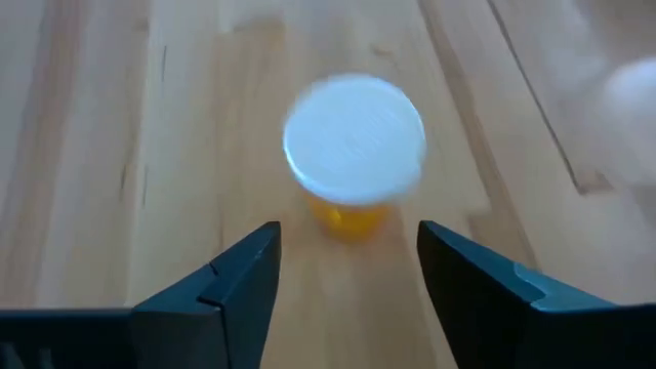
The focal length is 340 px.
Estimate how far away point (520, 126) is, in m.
0.175
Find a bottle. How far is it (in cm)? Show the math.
Pixel: (354, 144)
Edge pixels: (300, 95), (400, 195)
Size in the image = sqrt((400 - 300)^2 + (195 - 95)^2) = 141 px
Real size ≈ 4.6 cm
Depth = focal length * real size / size in the image = 340 * 4.6 / 141 = 11.1 cm
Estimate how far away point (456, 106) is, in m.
0.182
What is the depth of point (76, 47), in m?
0.216
